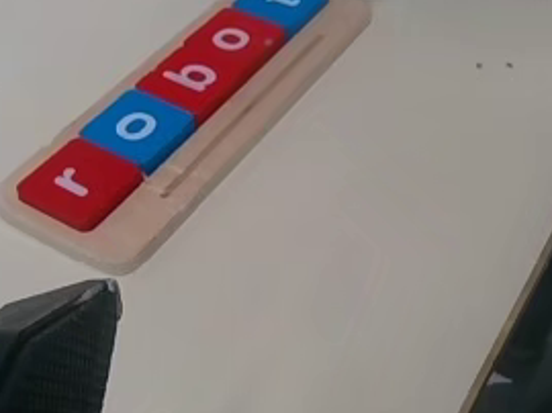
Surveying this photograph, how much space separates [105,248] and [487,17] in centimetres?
20.6

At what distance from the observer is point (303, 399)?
23.8 centimetres

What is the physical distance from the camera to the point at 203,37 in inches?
13.79

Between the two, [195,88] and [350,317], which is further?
[195,88]

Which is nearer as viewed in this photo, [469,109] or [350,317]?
[350,317]

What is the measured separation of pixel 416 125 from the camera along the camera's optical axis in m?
0.320

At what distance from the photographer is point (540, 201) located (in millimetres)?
290

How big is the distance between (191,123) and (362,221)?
75 millimetres

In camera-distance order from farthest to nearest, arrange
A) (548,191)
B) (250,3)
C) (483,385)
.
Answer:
(250,3)
(548,191)
(483,385)

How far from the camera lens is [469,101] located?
330 mm

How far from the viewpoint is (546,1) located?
37.5 cm

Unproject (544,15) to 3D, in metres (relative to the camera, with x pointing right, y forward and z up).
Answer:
(0.123, 0.368, 0.088)

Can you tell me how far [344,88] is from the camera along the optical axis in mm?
336

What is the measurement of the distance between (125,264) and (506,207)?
0.438 feet

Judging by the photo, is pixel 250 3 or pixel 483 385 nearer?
pixel 483 385

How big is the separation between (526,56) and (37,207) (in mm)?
211

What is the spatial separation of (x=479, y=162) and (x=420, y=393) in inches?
4.10

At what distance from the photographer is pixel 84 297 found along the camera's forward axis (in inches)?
3.65

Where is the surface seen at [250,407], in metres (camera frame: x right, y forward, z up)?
(-0.007, 0.237, -0.058)

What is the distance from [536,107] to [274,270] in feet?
0.441

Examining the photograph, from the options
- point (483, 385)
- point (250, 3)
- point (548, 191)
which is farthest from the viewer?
point (250, 3)

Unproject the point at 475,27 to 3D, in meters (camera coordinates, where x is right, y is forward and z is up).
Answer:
(0.090, 0.363, 0.081)

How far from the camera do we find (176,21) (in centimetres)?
37.2
